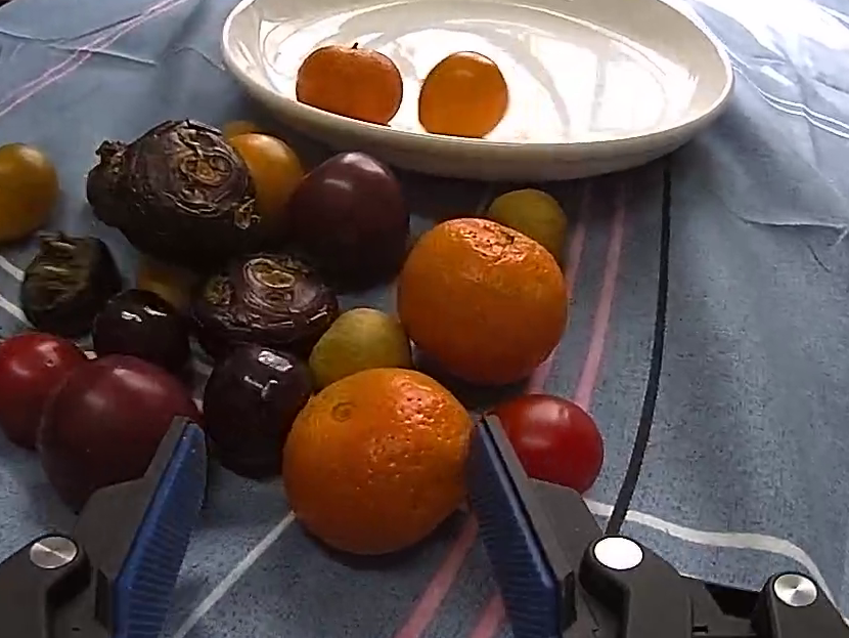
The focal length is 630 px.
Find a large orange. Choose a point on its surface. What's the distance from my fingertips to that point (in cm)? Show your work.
Where the fingertips would meet: pixel (345, 446), depth: about 12.9 cm
Large orange: pixel (376, 451), depth: about 12.2 cm
Ahead = object depth - fingertip depth = 12.2 - 12.9 = -0.7 cm
Right of the fingertips: about 0.6 cm
Down from the fingertips: about -0.1 cm
Straight-line distance = sqrt(ahead^2 + right^2 + down^2) = sqrt((-0.7)^2 + 0.6^2 + (-0.1)^2) = 0.9 cm
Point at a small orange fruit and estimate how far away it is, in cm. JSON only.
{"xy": [462, 94], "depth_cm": 24.1}
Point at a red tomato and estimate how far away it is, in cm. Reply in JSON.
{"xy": [552, 436], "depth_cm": 13.1}
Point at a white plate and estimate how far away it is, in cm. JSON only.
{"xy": [610, 76], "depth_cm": 29.8}
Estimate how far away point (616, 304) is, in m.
0.191
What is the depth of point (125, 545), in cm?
7.9
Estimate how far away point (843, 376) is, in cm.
15.5
